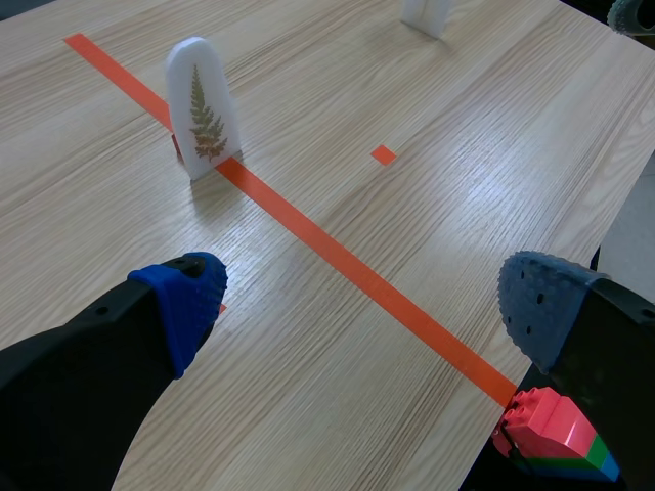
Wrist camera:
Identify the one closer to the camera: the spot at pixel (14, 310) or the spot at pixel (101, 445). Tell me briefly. Going with the spot at pixel (101, 445).
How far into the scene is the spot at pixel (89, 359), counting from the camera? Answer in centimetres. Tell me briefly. Depth: 7.2 cm.
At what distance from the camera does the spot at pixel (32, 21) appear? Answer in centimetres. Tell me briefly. About 42.1 cm from the camera.
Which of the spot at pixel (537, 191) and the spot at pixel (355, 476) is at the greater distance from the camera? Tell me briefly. The spot at pixel (537, 191) is more distant.
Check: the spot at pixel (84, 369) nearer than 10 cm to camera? Yes
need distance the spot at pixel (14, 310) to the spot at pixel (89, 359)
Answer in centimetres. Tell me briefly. Best guess: 28.0 cm.
